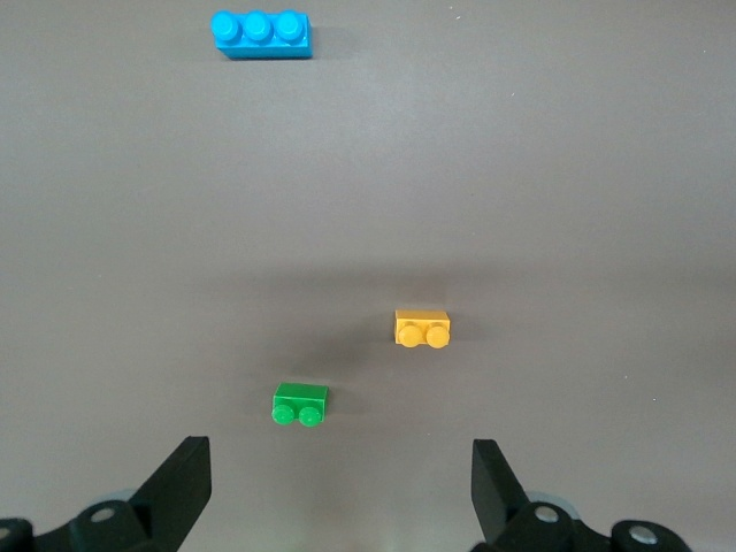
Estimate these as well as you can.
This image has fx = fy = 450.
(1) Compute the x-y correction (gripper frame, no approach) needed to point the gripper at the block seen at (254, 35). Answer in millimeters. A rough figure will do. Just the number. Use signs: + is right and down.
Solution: (-107, -283)
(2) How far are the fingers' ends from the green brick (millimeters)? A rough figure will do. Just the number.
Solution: 394
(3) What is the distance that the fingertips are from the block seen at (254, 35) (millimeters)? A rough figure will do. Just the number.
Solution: 430
